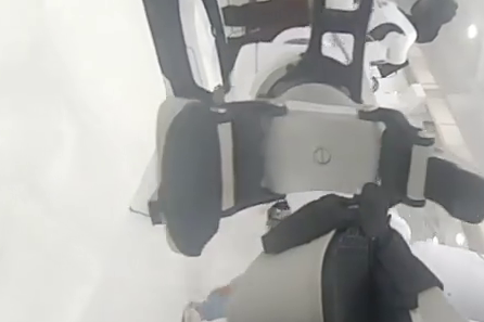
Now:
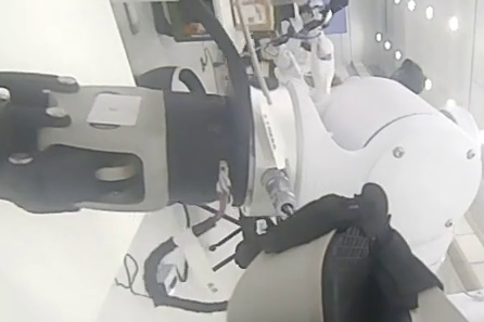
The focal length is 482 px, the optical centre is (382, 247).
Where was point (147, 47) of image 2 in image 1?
out of view
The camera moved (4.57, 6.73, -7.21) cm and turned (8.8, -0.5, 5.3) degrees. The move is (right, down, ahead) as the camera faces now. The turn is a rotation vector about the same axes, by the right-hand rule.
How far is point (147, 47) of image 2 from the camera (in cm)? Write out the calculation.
Same point in image 1: out of view, so can't triangulate
Depth ≈ 278.7 cm
